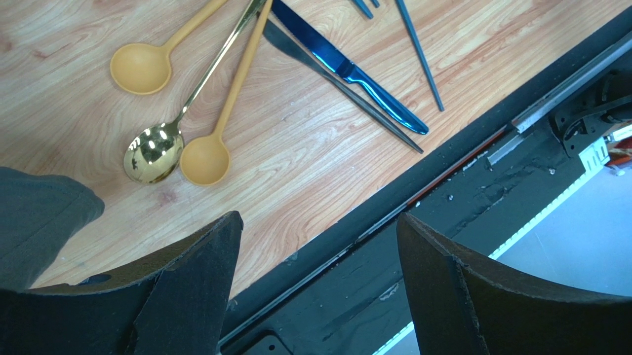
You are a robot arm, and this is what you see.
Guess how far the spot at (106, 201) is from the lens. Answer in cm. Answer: Depth: 27.0 cm.
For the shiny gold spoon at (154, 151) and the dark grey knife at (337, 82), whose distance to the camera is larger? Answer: The dark grey knife is more distant.
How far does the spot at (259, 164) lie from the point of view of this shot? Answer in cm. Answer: Maybe 30.4 cm.
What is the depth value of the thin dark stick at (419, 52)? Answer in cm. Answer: 33.2 cm, roughly.
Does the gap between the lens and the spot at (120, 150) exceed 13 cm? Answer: Yes
